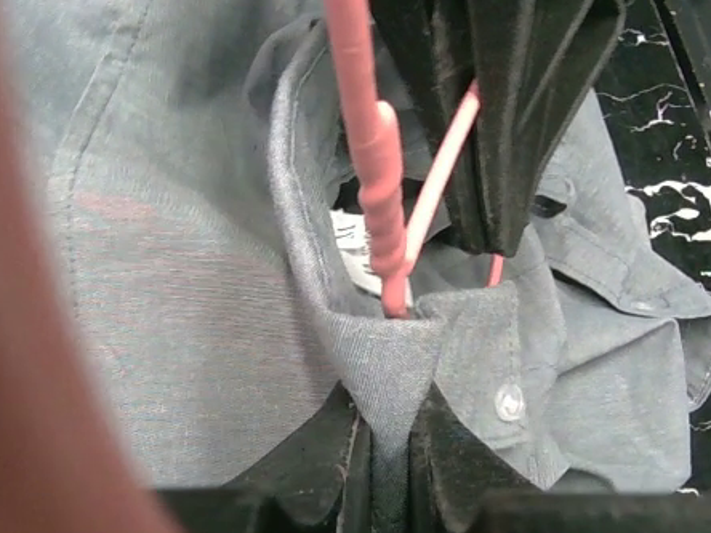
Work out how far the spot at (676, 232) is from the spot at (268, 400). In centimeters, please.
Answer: Roughly 28 centimeters in a straight line.
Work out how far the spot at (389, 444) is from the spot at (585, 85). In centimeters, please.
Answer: Roughly 13 centimeters in a straight line.
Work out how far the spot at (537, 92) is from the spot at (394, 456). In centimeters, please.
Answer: Roughly 10 centimeters in a straight line.
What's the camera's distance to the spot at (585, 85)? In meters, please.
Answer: I'd estimate 0.19 meters.
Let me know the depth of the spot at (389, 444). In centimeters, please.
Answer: Depth: 11 centimeters.
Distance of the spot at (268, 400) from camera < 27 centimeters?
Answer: Yes.
